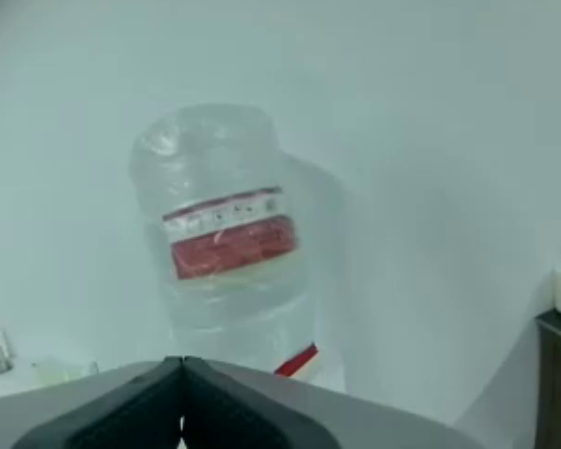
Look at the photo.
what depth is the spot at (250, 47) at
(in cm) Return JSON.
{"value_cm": 60.0}

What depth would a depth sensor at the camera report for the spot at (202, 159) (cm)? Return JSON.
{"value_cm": 37.9}

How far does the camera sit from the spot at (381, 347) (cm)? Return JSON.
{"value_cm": 60.2}

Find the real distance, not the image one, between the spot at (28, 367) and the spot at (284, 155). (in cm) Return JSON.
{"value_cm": 114.0}

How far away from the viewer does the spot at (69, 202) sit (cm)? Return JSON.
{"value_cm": 65.7}

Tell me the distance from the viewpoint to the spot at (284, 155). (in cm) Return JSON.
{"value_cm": 60.4}

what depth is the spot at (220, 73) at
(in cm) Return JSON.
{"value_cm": 60.8}

